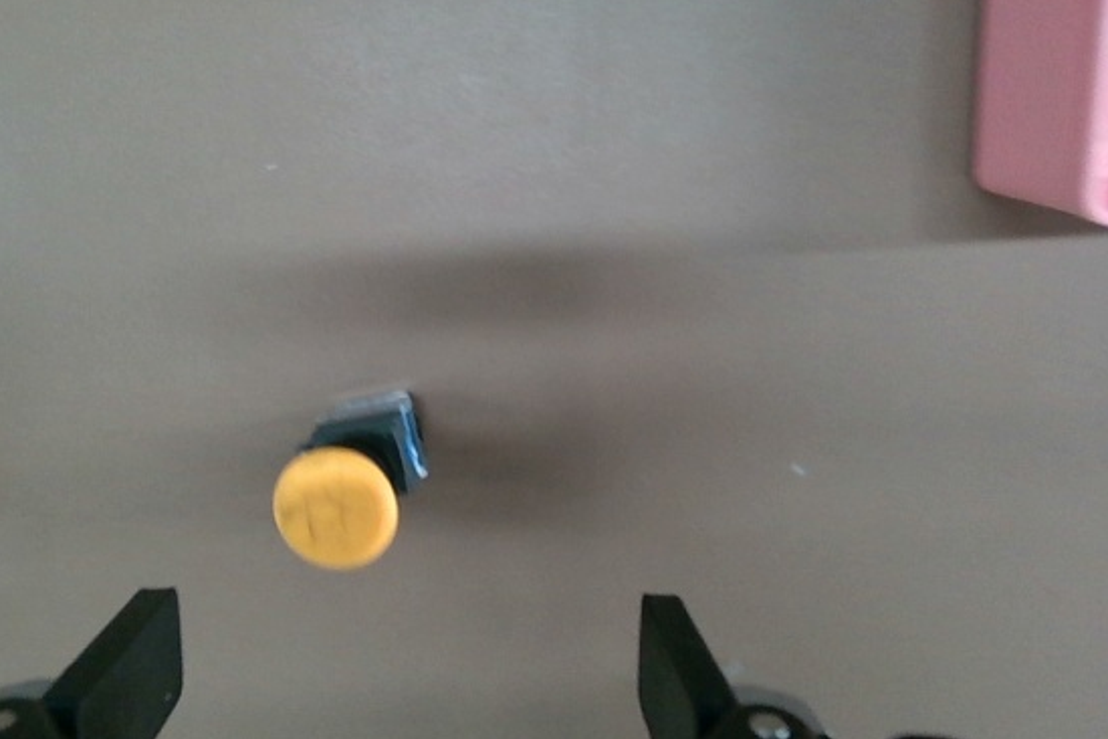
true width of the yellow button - 3.9 cm.
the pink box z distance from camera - 23.8 cm.
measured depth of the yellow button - 23.9 cm.
